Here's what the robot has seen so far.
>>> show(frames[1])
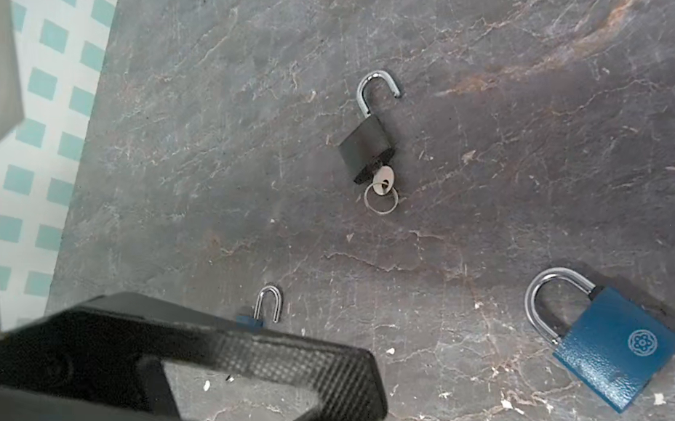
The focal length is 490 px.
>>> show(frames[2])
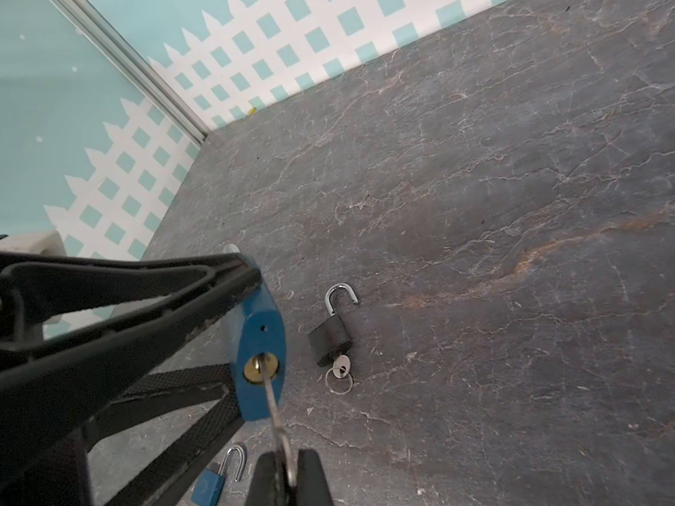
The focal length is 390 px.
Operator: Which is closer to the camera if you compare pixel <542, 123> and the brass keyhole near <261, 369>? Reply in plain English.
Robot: Going with the brass keyhole near <261, 369>.
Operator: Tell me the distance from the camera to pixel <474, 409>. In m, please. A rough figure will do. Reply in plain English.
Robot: Estimated at 0.24 m.
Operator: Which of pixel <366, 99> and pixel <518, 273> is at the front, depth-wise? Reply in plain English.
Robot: The nearer one is pixel <518, 273>.
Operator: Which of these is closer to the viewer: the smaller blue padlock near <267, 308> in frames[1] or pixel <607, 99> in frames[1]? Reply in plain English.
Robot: The nearer one is pixel <607, 99> in frames[1].
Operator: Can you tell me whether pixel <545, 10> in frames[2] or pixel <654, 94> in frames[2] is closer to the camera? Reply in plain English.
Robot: Pixel <654, 94> in frames[2], by the look of it.
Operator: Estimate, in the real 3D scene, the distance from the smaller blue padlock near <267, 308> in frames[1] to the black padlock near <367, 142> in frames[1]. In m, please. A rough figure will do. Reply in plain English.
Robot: That's roughly 0.13 m.
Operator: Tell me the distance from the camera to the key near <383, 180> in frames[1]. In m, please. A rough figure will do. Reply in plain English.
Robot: Roughly 0.31 m.
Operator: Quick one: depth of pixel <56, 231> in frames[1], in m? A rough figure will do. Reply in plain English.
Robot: Maybe 0.69 m.
